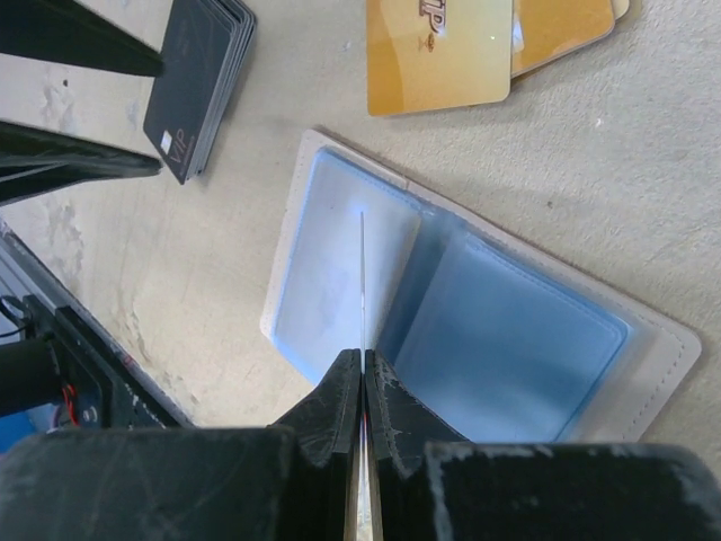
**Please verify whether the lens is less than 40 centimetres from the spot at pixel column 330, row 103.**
yes

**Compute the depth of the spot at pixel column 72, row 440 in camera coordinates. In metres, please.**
I'd say 0.034 metres.

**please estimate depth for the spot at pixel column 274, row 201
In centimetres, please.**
23.3 centimetres, roughly.

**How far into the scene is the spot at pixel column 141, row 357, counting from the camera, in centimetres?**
36.5 centimetres from the camera.

